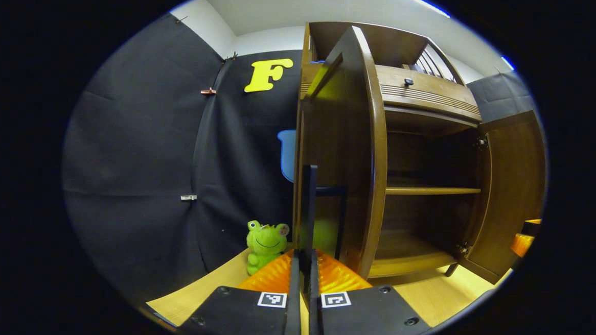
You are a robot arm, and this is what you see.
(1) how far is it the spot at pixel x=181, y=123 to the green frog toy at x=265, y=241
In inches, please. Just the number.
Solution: 31.1
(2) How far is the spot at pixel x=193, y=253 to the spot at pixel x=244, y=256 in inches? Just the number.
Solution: 18.3
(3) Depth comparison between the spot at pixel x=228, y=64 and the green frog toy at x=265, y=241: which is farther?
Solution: spot at pixel x=228, y=64
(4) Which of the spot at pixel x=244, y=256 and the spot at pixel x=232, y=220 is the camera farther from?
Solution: spot at pixel x=232, y=220
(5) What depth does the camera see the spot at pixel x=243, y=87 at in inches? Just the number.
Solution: 36.8
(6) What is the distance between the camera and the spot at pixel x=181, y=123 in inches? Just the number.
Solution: 27.4
